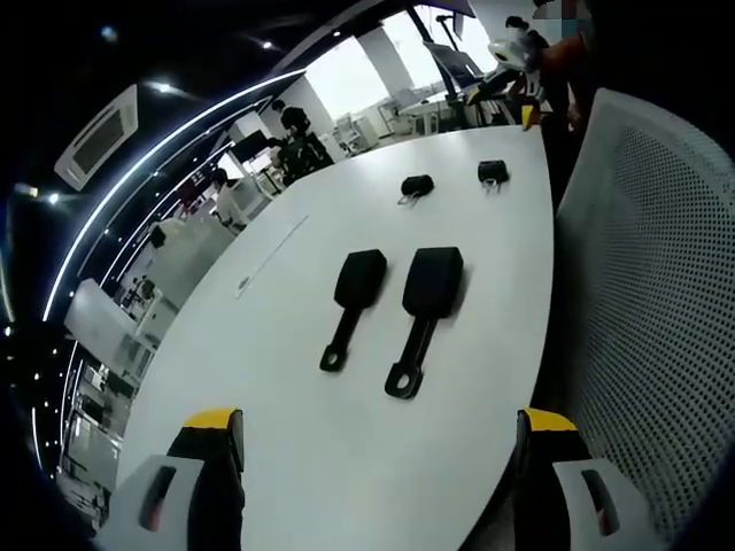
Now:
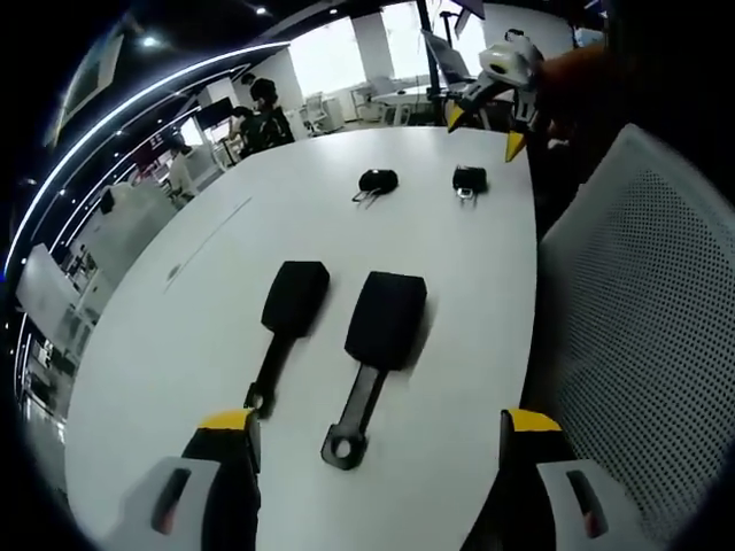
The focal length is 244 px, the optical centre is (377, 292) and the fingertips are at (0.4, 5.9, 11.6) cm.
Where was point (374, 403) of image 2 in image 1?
[427, 344]
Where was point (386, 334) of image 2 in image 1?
[432, 290]
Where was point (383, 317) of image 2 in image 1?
[429, 278]
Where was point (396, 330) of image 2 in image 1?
[440, 286]
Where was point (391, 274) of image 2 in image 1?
[433, 249]
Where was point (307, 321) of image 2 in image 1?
[371, 297]
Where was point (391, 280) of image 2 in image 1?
[433, 252]
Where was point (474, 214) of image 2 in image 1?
[499, 200]
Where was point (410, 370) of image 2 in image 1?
[455, 316]
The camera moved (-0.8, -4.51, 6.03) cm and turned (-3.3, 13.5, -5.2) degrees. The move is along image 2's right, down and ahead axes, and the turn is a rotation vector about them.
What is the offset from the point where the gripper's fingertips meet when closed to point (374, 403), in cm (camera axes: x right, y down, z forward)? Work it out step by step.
Same point in image 1: (427, 344)
Lens distortion: too large to triangulate
Estimated depth: about 17.1 cm
Right of the camera: about -0.2 cm
Down from the camera: about 8.4 cm
From the fingertips = (right, down, depth) - fingertips = (-0.2, 8.4, 17.1) - (0.4, 5.9, 11.6) = (-0.6, 2.5, 5.5) cm
Between the fingers? no
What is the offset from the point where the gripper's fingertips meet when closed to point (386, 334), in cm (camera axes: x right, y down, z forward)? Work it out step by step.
Same point in image 1: (432, 290)
Lens distortion: small
With the camera's turn undone = (432, 290) rotated by (3.3, -13.5, 5.2) degrees = (374, 278)
Shift in y = 278 - 334 = -56 px
Pixels from centre = 278 - 292 = -14 px
Depth = (focal length * move down - pixels from centre * move ahead) / shift = (244 * (-4.51) - (-14) * 6.03) / (-56) = (-1100.44 - (-84.42)) / (-56) = -1016.02 / (-56) = 18.1 cm
Right of the camera = (x - centre x) * depth / focal length = (386 - 377) * 18.1 / 244 = 0.7 cm
Down from the camera = (y - centre y) * depth / focal length = (334 - 292) * 18.1 / 244 = 3.1 cm
From the fingertips = (right, down, depth) - fingertips = (0.7, 3.1, 18.1) - (0.4, 5.9, 11.6) = (0.3, -2.8, 6.5) cm
Between the fingers? no
